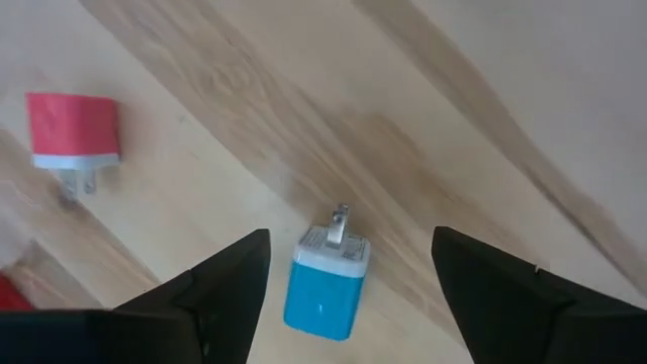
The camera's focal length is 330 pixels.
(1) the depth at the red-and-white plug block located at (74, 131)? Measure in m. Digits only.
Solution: 0.158
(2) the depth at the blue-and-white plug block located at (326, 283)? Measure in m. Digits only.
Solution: 0.152
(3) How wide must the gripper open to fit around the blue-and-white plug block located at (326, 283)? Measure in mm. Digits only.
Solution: 35
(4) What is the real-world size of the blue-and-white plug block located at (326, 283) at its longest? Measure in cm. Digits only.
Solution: 6.6
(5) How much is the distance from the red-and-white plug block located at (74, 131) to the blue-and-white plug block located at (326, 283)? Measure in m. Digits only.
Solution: 0.142
